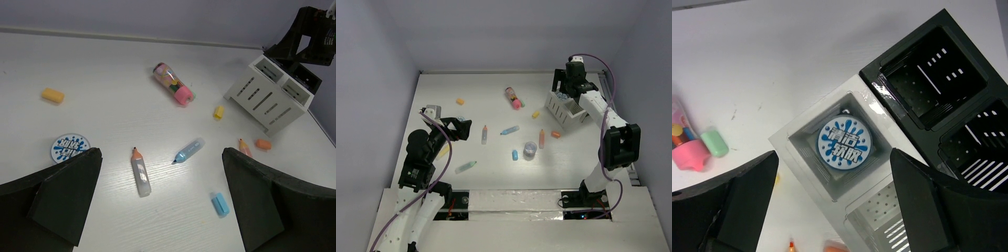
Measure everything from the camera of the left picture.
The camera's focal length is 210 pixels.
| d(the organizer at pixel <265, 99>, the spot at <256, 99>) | 2.4 cm. |
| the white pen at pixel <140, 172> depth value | 41.2 cm. |
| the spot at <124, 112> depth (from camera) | 48.9 cm. |
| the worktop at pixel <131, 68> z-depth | 57.4 cm. |
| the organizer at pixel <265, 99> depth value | 55.6 cm. |
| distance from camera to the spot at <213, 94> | 62.8 cm. |
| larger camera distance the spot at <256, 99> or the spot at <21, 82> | The spot at <256, 99>. |
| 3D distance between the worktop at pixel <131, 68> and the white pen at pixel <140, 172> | 30.7 cm. |
